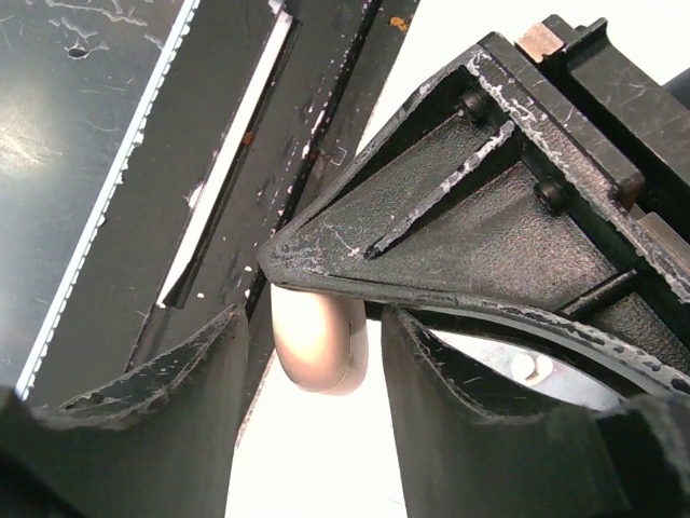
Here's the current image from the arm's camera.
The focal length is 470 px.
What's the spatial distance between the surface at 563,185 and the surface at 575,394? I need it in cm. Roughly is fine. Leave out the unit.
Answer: 29
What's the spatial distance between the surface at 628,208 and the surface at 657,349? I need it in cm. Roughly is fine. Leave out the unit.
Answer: 3
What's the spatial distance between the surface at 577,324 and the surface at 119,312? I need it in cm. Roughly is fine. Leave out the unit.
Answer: 31
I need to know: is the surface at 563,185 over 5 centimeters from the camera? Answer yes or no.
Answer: yes
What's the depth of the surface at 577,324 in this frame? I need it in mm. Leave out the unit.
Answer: 94
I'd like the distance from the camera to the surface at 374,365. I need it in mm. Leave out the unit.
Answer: 332
